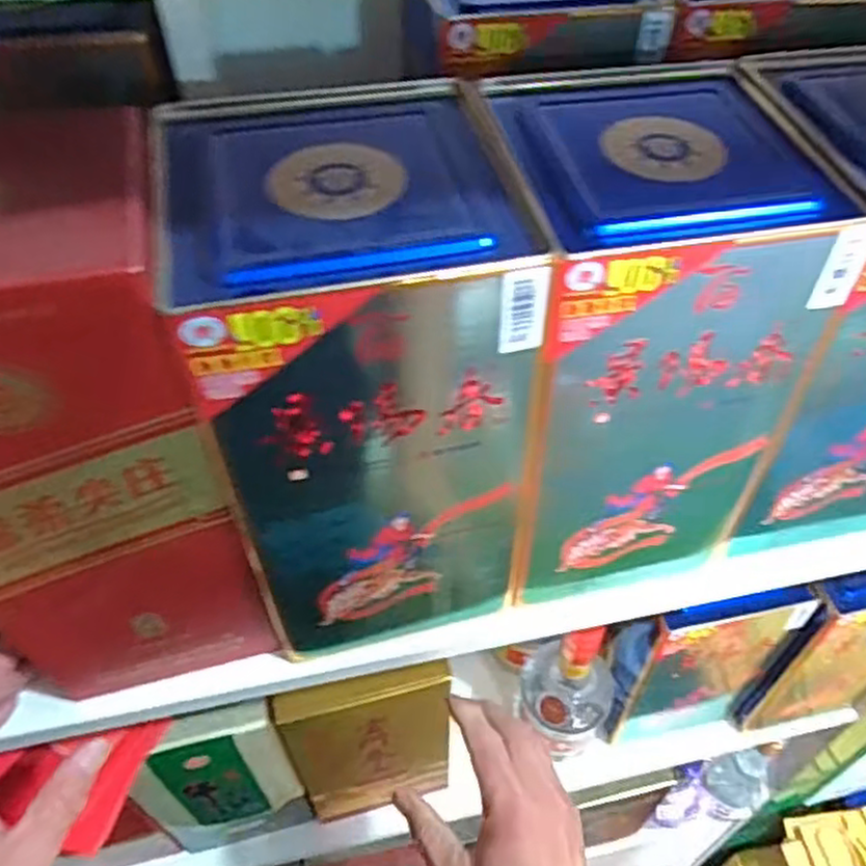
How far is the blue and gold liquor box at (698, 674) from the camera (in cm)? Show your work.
Endpoints: (611, 658), (817, 609)
Real size ≈ 20.6 cm
Apparent size = √((817 − 611)² + (658 − 609)²) = 212 px
Focal length ≈ 770 px
Distance = focal length × real size ÷ apparent size = 770 × 20.6 ÷ 212 = 74.8 cm
